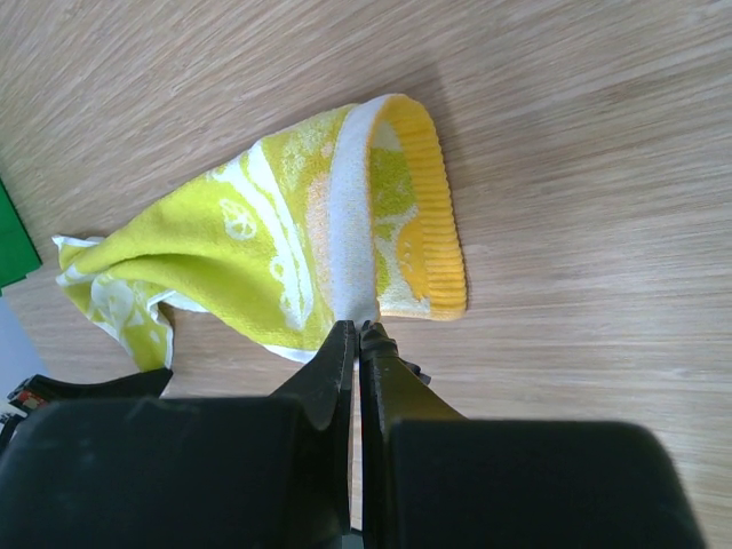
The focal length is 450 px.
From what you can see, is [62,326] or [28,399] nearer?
[28,399]

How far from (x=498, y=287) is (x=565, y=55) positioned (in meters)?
0.104

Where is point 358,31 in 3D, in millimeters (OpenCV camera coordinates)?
(-4, -111, 203)

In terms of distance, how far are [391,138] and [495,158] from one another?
4.7cm

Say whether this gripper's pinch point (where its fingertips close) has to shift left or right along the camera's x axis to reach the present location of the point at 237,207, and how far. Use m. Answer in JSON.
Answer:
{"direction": "left", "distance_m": 0.079}

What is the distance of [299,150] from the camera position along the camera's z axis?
0.213 meters

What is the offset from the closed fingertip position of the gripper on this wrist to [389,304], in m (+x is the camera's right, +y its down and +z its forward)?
(0.015, -0.001, 0.095)

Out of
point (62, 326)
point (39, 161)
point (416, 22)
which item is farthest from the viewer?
point (62, 326)

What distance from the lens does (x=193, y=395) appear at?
45.1 centimetres

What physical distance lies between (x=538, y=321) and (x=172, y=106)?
0.854 feet

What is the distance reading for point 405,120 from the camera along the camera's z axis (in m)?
0.196

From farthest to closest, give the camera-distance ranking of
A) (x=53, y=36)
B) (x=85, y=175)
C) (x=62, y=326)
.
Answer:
1. (x=62, y=326)
2. (x=85, y=175)
3. (x=53, y=36)

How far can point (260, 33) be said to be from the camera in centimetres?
23.2

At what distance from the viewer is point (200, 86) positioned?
27.0 centimetres

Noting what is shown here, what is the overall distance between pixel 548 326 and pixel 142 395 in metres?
0.379

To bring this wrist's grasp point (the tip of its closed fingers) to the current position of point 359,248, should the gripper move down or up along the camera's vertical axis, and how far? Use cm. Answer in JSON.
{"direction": "up", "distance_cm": 2.7}

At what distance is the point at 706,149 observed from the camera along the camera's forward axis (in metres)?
0.153

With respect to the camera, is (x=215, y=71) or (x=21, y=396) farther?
(x=21, y=396)

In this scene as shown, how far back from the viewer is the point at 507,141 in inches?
7.40

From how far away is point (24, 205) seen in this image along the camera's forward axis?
484mm

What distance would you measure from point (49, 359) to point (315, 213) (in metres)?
0.665

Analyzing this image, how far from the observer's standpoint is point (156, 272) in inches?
13.34

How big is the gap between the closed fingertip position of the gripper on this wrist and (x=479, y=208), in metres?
0.093

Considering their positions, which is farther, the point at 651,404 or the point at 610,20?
the point at 651,404

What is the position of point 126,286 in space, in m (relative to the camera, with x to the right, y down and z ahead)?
(-0.221, 0.011, 0.408)

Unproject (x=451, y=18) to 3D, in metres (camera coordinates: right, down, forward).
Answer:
(0.034, -0.103, 0.180)

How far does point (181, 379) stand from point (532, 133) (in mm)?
407
